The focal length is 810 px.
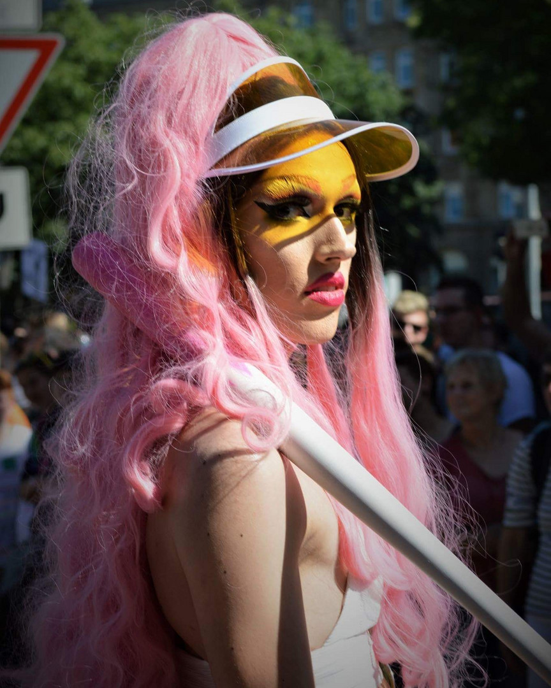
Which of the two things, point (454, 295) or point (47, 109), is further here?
point (47, 109)

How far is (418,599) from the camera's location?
5.11 feet

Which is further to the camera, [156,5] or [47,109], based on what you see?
[156,5]

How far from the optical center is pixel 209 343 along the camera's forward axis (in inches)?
50.6

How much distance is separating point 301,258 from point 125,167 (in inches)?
13.6

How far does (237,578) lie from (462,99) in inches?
662

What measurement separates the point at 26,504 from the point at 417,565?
148 inches

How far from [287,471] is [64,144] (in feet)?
60.7

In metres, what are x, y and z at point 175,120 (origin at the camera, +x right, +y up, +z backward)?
(-0.17, 0.38, -1.36)

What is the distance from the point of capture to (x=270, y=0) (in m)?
39.3

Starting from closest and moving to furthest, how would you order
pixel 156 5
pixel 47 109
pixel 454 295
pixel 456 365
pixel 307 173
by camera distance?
pixel 307 173
pixel 456 365
pixel 454 295
pixel 47 109
pixel 156 5

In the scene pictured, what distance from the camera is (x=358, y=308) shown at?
66.1 inches

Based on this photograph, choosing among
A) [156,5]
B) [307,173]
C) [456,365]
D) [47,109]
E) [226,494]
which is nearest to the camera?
[226,494]

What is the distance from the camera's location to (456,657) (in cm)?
170

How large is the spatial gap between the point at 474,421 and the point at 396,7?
38.6 meters

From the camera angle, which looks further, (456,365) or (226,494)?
(456,365)

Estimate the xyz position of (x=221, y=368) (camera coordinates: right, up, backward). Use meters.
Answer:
(-0.08, -0.04, -1.25)

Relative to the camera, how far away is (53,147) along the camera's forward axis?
17000 millimetres

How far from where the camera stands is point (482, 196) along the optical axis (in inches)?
1528

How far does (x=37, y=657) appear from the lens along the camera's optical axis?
150 centimetres

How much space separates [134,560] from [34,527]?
23.5 inches

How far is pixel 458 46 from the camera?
51.0 feet

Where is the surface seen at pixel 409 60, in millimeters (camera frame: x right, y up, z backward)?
(6394, 13567, -38688)
